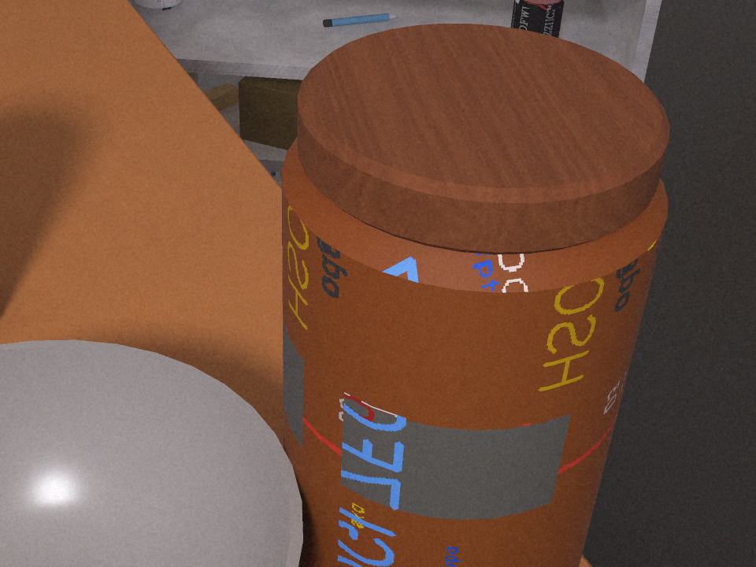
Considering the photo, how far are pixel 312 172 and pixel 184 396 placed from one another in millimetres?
107

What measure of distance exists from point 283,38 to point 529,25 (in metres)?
0.319

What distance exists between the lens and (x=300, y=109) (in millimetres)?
219

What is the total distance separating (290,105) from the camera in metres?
1.389

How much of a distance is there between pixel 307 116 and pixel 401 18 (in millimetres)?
1291

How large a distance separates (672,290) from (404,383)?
5.134ft

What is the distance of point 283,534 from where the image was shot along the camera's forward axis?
26.6 centimetres

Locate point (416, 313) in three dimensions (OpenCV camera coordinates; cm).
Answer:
(0.8, 0.6, 20.8)

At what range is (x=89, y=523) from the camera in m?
0.309

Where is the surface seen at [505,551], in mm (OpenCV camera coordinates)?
(30, 64, 251)

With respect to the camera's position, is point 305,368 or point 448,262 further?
point 305,368

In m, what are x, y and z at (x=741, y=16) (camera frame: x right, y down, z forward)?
(0.907, -0.665, 2.650)

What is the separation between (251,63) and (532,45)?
1.120m

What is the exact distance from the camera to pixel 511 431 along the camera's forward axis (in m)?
0.226

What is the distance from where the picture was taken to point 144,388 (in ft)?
0.997

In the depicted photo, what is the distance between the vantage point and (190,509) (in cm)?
30.2

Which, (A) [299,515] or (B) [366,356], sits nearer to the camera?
(B) [366,356]

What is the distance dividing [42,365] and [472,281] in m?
0.153

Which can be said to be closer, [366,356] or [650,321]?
[366,356]

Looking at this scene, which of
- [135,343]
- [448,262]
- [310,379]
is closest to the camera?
[448,262]

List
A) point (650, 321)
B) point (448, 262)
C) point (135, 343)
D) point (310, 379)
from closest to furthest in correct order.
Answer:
point (448, 262) < point (310, 379) < point (135, 343) < point (650, 321)

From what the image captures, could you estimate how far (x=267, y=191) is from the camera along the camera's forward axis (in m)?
0.475

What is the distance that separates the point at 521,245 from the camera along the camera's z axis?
201mm
